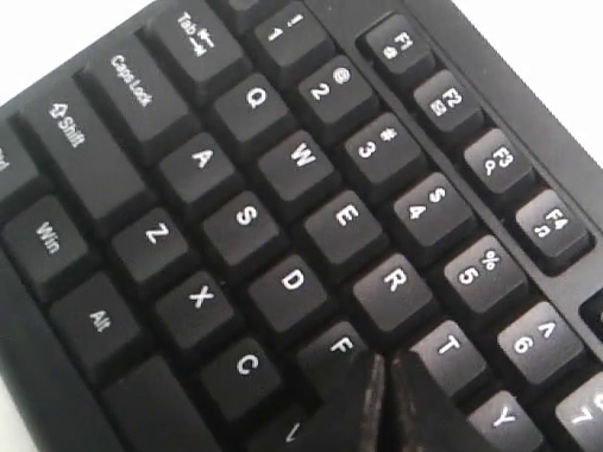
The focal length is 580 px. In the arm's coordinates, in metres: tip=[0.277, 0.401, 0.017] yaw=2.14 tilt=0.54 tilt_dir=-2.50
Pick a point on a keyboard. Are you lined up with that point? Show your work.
Keyboard: at (255, 193)
Going straight down, the gripper lands at: (385, 422)
Gap right in the picture: about -0.033 m
Gap up in the picture: about 0.053 m
Picture right, in the arm's axes = (cos(yaw), sin(yaw)) = (cos(2.14), sin(2.14)) = (-0.539, 0.842)
Picture up, in the arm's axes = (-sin(yaw), cos(yaw)) = (-0.842, -0.539)
Move = gap right * picture right + gap up * picture up = -0.033 * (-0.539, 0.842) + 0.053 * (-0.842, -0.539) = (-0.027, -0.056) m
New position = tip + move = (0.277, 0.401) + (-0.027, -0.056) = (0.250, 0.345) m
Distance to move = sqrt((-0.027)^2 + (-0.056)^2) = 0.062 m
Lined up (within 0.02 m)? 0.062 >= 0.02, so no
